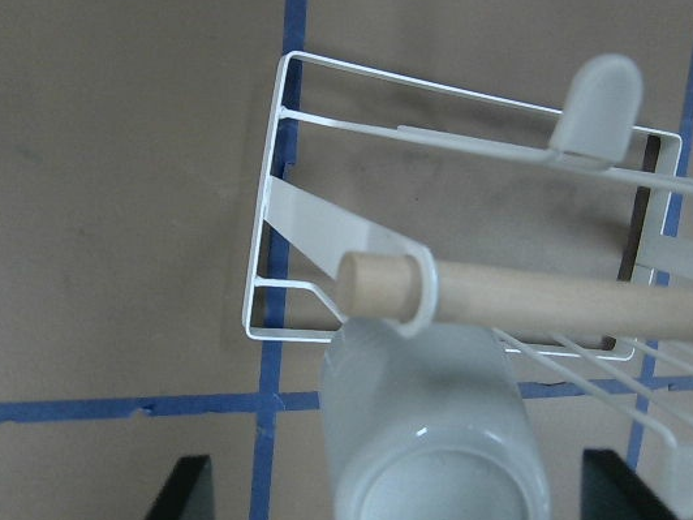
(1) Please determine how far apart point (31, 300) and point (291, 35) are. Use cm. Tell me briefly.
Solution: Estimated: 16 cm.
(2) Please give distance of point (308, 128) from point (24, 263). Use cm. Tell me briefly.
Solution: Close to 14 cm.
(3) Point (291, 35) is less than 70 cm from camera, true? True or false?
Solution: true
(4) Which is closer: point (577, 289), point (31, 300)? Answer in a sentence.
Solution: Point (577, 289) is closer to the camera.
(5) distance from camera to point (228, 34) (cm)? Answer in a sentence.
Solution: It's about 26 cm away.
(6) How much distance separates the camera from point (308, 128) (cm)? Tell me briefly.
Solution: About 28 cm from the camera.
